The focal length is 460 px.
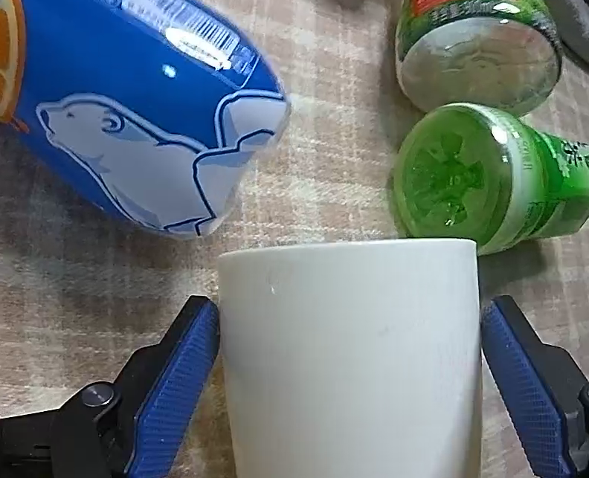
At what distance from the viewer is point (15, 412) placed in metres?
0.11

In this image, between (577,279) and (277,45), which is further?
(577,279)

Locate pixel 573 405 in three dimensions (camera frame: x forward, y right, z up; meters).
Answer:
(0.070, 0.050, -0.033)

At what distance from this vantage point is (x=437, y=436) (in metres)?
0.09

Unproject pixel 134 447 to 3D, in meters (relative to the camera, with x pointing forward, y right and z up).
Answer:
(0.073, -0.029, -0.038)

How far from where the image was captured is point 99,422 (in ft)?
0.25

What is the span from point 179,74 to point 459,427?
0.10m

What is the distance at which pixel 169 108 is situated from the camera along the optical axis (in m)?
0.10

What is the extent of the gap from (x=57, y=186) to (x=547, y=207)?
0.19m

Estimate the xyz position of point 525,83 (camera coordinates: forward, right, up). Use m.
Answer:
(0.188, 0.109, 0.072)

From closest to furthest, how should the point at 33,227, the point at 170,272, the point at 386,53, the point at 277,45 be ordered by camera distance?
the point at 33,227 → the point at 170,272 → the point at 277,45 → the point at 386,53

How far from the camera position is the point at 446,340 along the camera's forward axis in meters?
0.10

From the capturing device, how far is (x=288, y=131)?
0.18 metres

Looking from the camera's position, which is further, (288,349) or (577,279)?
(577,279)

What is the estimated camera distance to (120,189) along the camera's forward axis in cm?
10.3

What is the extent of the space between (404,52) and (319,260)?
137mm

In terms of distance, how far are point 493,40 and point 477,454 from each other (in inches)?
6.29

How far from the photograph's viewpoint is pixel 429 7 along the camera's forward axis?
175 mm

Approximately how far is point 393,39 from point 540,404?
0.21m

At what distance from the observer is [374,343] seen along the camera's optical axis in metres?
0.09

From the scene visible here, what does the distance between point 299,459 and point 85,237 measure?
90 millimetres

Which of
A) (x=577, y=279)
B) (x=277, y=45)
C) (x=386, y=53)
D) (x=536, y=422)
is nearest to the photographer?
(x=536, y=422)
